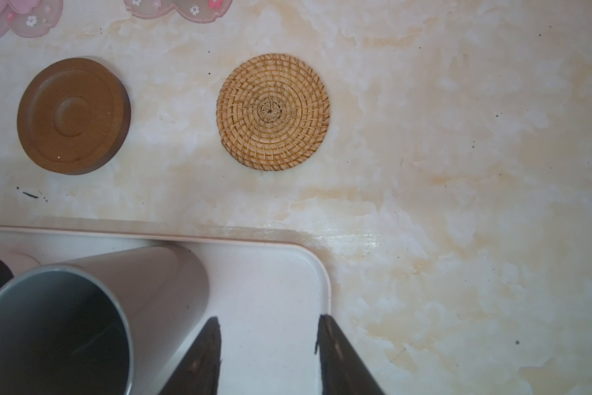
The estimated depth of the tan rattan round coaster seen at (273, 101) from the camera is 237 millimeters.
Judging by eye, the brown coaster seen at (75, 106) is 249 millimeters from the camera.
The width of the tan rattan round coaster seen at (273, 101) is 106 millimeters.
The brown coaster seen at (75, 106) measures 113 millimeters across.
Seen from the camera, the pink flower coaster seen at (201, 2) lies at a depth of 261 millimeters.
